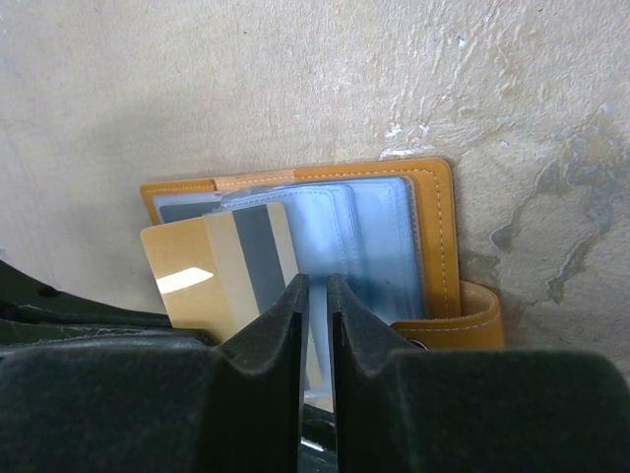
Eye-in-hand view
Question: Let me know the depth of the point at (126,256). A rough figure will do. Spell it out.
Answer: Twenty-five centimetres.

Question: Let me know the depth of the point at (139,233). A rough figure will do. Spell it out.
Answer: Twenty-three centimetres.

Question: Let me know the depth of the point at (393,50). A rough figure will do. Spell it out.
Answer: Eleven centimetres.

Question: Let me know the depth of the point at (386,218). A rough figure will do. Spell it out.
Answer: Thirteen centimetres.

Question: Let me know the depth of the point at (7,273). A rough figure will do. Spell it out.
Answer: Seventeen centimetres.

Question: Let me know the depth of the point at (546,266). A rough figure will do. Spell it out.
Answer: Eleven centimetres.

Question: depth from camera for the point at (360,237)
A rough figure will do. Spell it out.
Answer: Fourteen centimetres.

